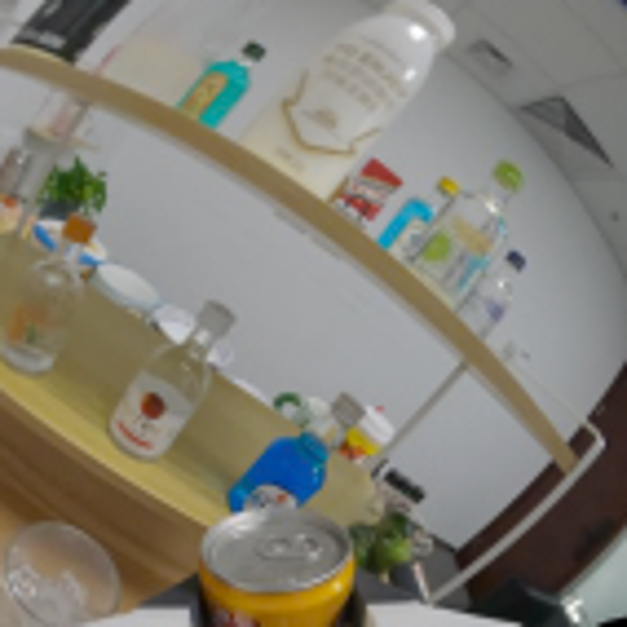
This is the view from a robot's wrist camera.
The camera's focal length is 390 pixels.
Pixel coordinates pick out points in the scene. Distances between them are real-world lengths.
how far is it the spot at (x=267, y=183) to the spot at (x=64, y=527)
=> About 0.19 m, straight-line.
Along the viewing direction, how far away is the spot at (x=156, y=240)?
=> It's 1.88 m away.
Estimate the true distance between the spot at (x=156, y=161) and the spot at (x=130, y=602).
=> Straight line: 1.99 m.
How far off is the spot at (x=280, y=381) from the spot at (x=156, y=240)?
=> My estimate is 1.02 m.
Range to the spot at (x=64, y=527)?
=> 0.14 m from the camera.
